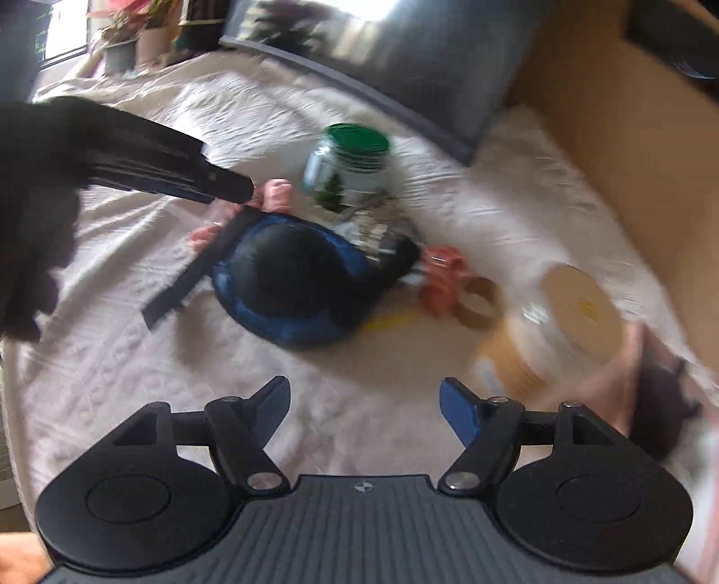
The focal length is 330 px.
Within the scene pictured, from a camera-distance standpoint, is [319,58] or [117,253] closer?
[117,253]

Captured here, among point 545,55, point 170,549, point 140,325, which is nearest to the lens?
point 170,549

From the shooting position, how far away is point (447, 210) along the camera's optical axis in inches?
13.66

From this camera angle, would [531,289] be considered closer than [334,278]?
Yes

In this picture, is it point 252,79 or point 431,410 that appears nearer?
point 431,410

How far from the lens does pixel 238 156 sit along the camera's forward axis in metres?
0.309

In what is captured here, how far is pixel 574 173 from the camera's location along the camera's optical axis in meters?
0.305

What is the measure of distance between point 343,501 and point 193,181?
0.146 metres

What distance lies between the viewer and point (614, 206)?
290 millimetres

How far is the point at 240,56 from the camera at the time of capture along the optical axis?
1.547 ft

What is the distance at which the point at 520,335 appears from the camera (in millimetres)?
181

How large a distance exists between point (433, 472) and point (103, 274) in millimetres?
293

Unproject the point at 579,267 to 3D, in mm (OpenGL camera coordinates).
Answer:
(224, 38, -296)

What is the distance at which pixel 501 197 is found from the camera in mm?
326

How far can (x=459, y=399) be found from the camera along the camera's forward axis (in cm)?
11.0

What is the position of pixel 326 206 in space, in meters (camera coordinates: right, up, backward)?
(-0.037, 0.091, -0.305)

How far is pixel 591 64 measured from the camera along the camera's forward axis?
0.779 ft

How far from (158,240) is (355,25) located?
35.7 centimetres

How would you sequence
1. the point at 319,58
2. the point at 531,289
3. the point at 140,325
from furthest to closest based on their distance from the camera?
the point at 319,58, the point at 140,325, the point at 531,289

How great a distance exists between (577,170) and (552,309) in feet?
0.851

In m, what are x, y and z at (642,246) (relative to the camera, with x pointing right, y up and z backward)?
(0.316, 0.065, -0.276)

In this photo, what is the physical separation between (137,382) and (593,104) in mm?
501

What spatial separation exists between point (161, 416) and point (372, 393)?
158 mm
